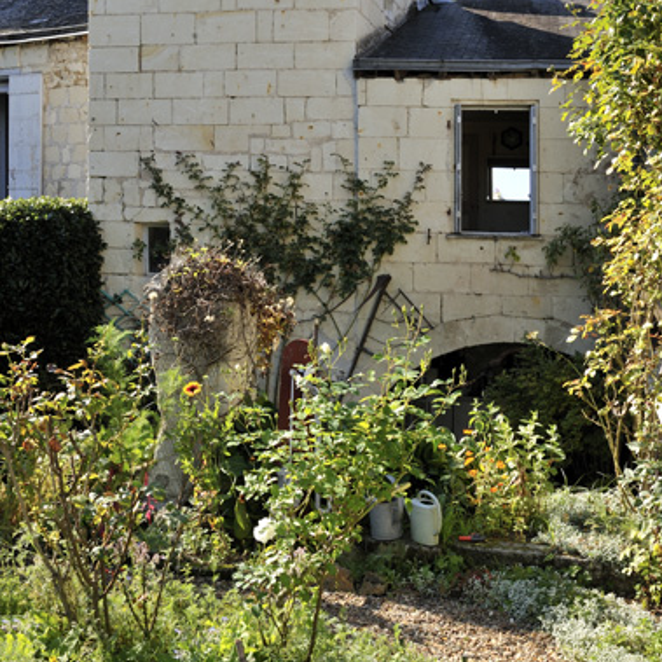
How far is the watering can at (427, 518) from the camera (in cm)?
525.0
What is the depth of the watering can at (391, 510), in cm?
533.6
